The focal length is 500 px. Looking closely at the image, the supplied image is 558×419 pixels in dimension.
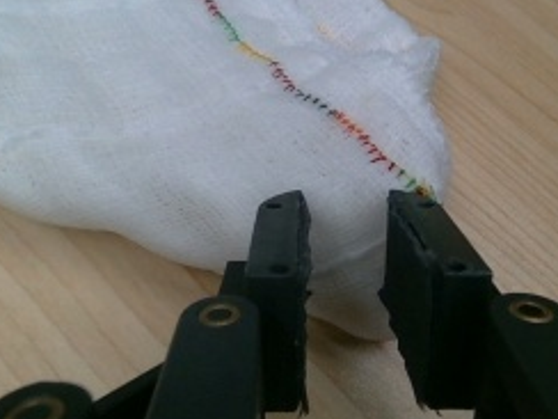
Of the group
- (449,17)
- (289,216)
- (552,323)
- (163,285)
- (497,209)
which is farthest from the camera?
(449,17)

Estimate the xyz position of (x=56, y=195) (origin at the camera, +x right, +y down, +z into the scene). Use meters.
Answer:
(-0.053, -0.003, 0.122)

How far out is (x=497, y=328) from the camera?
64 mm

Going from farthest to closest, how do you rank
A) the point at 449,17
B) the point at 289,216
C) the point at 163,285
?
the point at 449,17 > the point at 163,285 > the point at 289,216

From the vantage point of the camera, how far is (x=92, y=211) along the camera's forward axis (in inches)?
4.81

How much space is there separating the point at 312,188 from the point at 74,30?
8.0 cm

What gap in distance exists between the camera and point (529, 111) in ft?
0.519

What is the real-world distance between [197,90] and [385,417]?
9.1 centimetres

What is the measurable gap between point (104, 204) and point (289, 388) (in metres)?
0.065

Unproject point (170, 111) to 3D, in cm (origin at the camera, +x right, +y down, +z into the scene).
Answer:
(-2.6, -2.4, 12.1)

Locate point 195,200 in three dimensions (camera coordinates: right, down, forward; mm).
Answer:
(-17, -2, 101)

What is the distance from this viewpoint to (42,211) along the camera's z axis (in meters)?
0.124

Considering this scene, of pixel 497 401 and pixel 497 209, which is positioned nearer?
pixel 497 401

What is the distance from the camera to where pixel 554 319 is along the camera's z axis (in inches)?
2.52

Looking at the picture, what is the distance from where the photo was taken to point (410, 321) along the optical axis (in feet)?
0.262

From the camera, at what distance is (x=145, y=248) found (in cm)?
12.6

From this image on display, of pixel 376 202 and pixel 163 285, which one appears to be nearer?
pixel 376 202

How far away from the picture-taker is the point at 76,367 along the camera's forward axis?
0.378ft

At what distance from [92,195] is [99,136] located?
0.044 ft

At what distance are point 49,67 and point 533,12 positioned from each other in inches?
6.46

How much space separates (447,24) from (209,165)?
11.2 cm

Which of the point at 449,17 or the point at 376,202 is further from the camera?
the point at 449,17

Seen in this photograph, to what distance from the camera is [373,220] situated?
9.8 cm
